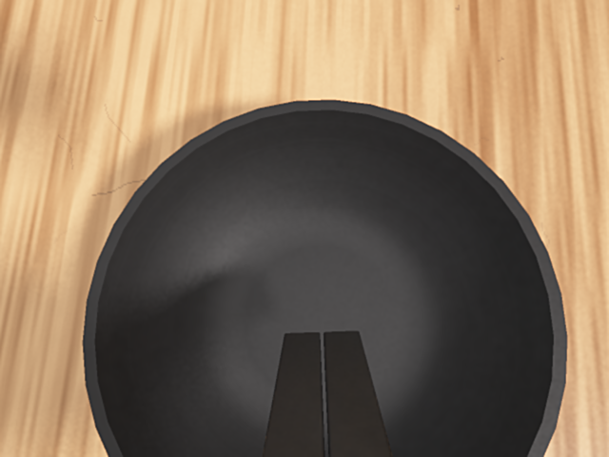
the bowl located at [322, 262] camera depth	5.2 inches
the spot at pixel [439, 38] vs the spot at pixel [461, 299] nearer camera	the spot at pixel [461, 299]
point-to-point distance the bowl located at [322, 262]–the spot at pixel [203, 280]	1.4 inches
the spot at pixel [475, 197] camera range	4.5 inches
farther from lens, the spot at pixel [489, 375] or the spot at pixel [221, 56]	the spot at pixel [221, 56]
the spot at pixel [212, 155] camera range	4.7 inches
